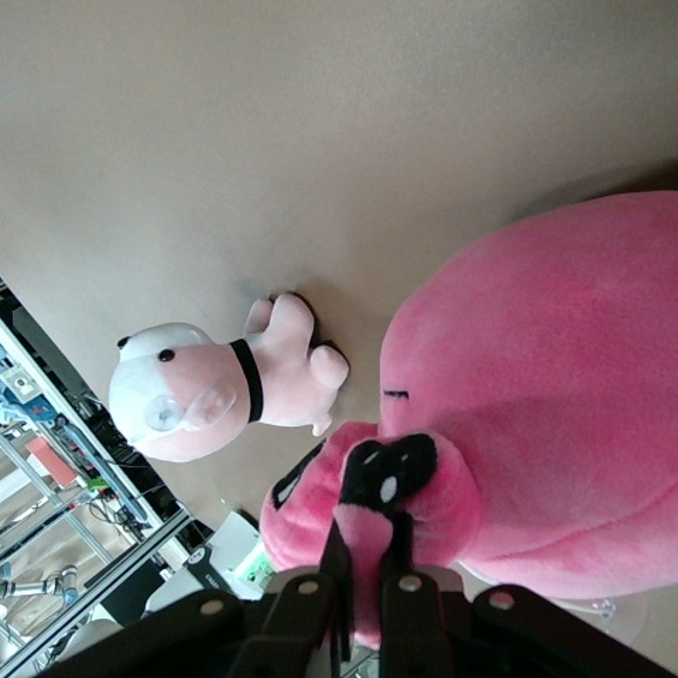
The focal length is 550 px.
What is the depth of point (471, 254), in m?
0.218
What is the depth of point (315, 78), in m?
0.322
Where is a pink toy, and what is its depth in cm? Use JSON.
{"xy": [620, 384], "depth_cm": 16.3}
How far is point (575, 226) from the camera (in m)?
0.198
